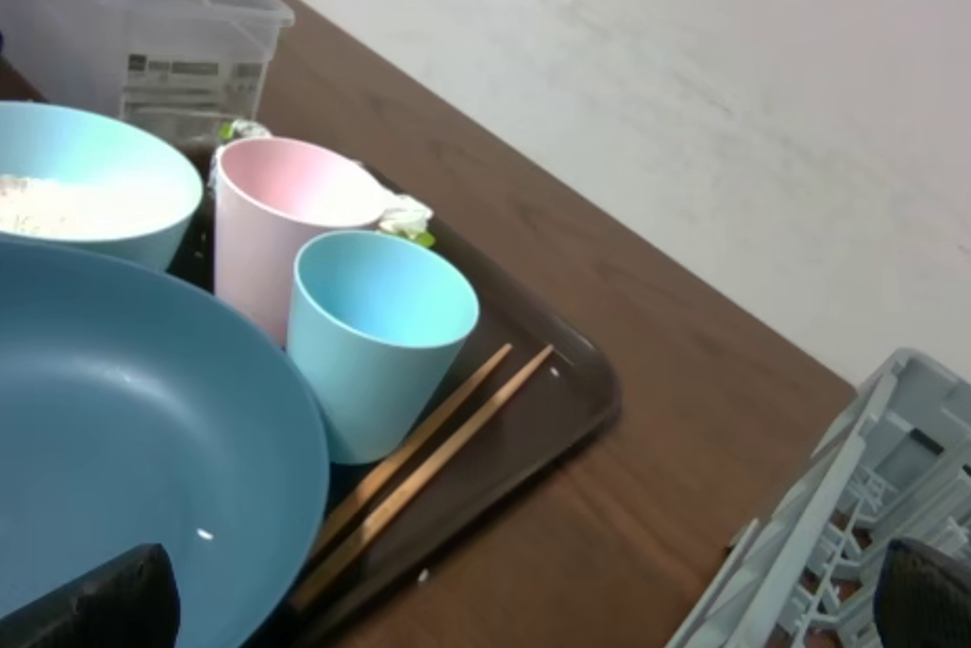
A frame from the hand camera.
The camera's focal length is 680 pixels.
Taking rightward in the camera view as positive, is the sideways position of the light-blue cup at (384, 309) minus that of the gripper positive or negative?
negative
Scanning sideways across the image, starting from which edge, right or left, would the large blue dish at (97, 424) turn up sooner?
left
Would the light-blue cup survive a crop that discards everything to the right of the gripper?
yes
